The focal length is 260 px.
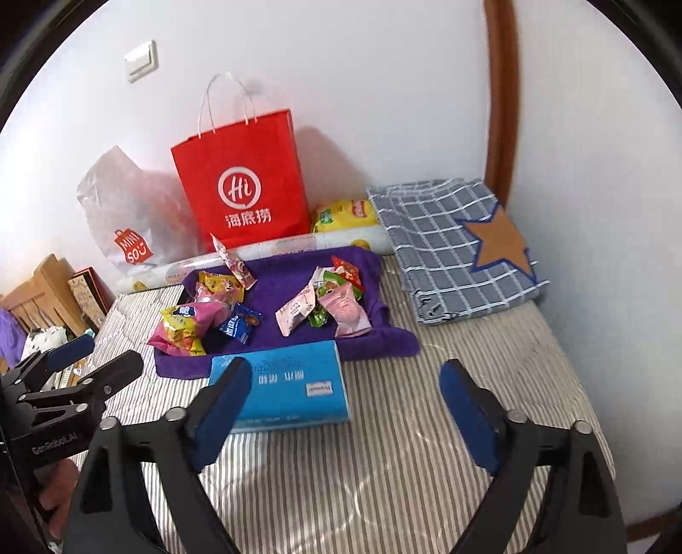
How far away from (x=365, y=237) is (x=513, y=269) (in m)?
0.273

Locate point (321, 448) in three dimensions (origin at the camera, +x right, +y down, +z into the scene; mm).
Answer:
(-28, 176, 253)

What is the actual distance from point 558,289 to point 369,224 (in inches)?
17.16

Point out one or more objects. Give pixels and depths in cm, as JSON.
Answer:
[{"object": "striped mattress", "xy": [383, 447], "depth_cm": 25.0}]

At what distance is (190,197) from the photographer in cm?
42.1

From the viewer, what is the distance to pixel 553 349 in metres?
0.310

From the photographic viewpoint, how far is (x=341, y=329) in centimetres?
34.1

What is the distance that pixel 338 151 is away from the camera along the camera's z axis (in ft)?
1.695

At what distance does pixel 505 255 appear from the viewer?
0.405 meters

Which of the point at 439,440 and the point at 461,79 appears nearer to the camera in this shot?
the point at 439,440

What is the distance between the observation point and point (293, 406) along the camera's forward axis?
0.779ft

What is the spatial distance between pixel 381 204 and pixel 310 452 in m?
0.405

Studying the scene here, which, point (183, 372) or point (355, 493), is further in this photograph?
point (183, 372)

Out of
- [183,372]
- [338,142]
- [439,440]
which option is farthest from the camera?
[338,142]

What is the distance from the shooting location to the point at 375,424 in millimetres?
271

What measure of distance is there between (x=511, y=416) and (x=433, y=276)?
1.079 ft

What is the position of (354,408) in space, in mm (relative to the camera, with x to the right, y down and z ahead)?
(9, 139, 289)

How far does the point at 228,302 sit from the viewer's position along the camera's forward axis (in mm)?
382
